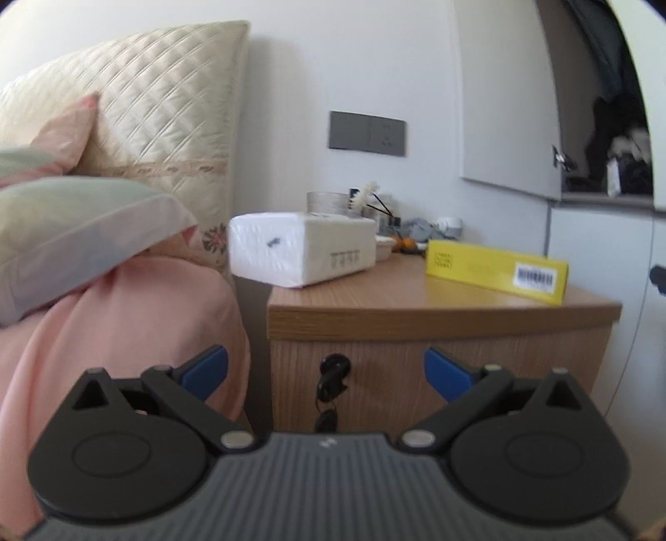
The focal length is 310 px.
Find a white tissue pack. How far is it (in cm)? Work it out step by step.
Pixel: (300, 249)
Edges: (302, 213), (302, 286)
Apparent size = 286 - 213 = 73 px
Actual size ≈ 5.6 cm
Depth = focal length · actual size / apparent size = 310 · 5.6 / 73 = 23.8 cm
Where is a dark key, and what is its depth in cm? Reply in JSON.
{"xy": [330, 374], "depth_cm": 19.7}
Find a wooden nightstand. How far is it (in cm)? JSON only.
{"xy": [441, 308], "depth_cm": 21.4}
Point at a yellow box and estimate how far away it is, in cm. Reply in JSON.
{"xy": [495, 271], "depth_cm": 27.9}
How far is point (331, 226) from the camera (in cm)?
25.9
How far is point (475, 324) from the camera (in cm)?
21.9
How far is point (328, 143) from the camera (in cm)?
60.5
